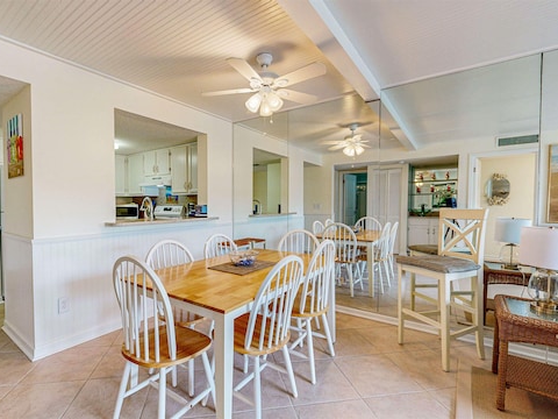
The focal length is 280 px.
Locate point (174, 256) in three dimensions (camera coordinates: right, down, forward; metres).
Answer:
(-1.07, 0.47, 2.71)

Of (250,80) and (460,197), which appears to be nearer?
(250,80)

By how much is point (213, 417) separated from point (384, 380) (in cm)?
116

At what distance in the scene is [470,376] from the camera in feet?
6.78

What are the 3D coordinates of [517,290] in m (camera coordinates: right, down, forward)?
(2.21, 0.76, 2.87)

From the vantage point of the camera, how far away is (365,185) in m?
3.35

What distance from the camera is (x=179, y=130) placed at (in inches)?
132

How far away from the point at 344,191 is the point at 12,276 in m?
3.48

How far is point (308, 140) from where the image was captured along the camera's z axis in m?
4.06

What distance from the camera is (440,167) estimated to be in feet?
9.44

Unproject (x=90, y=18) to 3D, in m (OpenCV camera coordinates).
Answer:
(-1.21, -1.22, 1.64)

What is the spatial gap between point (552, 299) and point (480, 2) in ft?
5.85

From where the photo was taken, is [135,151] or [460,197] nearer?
[460,197]

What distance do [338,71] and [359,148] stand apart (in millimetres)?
1184

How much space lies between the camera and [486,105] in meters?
2.72

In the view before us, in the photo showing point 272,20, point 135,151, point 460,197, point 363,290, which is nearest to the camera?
point 272,20

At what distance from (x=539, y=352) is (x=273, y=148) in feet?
11.0

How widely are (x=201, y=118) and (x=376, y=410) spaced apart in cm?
330

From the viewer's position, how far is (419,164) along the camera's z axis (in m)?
3.05

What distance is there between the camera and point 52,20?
1634mm

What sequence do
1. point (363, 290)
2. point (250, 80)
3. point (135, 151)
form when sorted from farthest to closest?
point (135, 151), point (363, 290), point (250, 80)

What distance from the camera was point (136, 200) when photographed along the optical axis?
5.23m

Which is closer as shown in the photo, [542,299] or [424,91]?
[542,299]
